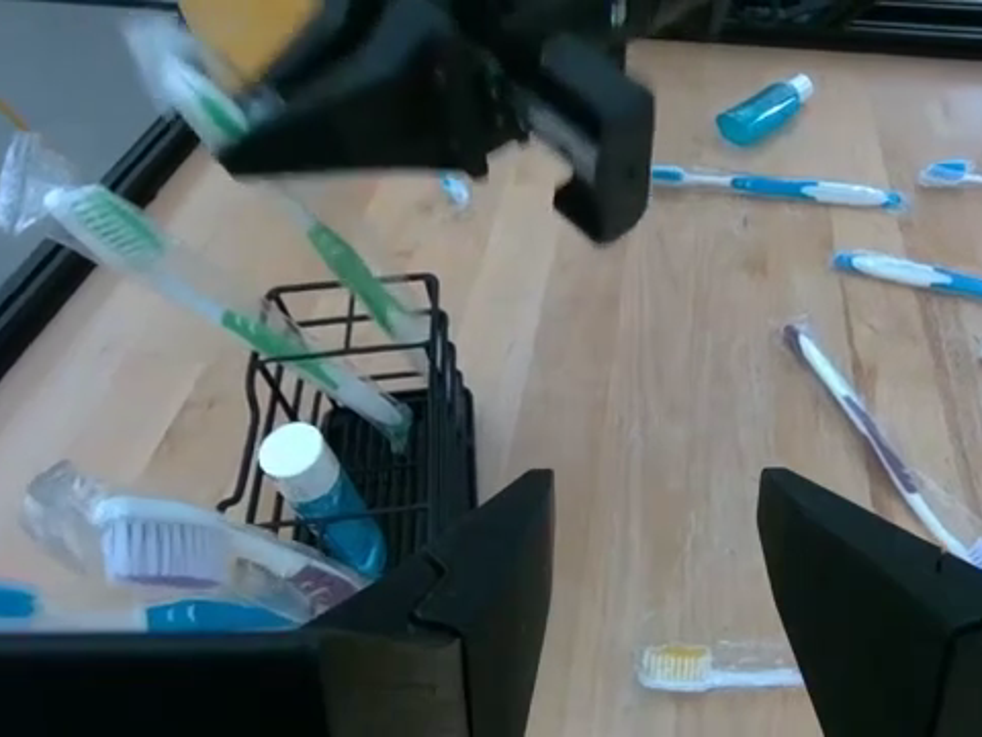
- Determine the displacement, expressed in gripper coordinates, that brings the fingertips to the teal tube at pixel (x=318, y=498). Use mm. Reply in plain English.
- The fingertips will meet the teal tube at pixel (x=318, y=498) after a gripper-frame move of 110 mm left, 69 mm down and 114 mm forward.
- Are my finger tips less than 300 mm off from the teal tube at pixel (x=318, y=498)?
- Yes.
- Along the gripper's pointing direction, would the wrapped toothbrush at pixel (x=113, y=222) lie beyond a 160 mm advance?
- No.
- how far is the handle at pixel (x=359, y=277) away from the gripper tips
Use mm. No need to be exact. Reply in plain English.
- From the fingertips, the distance to the handle at pixel (x=359, y=277) comes to 201 mm.
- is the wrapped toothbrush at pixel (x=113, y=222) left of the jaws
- Yes.
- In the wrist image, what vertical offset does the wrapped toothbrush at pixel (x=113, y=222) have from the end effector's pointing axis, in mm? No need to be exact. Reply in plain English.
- The up/down offset of the wrapped toothbrush at pixel (x=113, y=222) from the tool axis, in the tool frame, is 32 mm up.
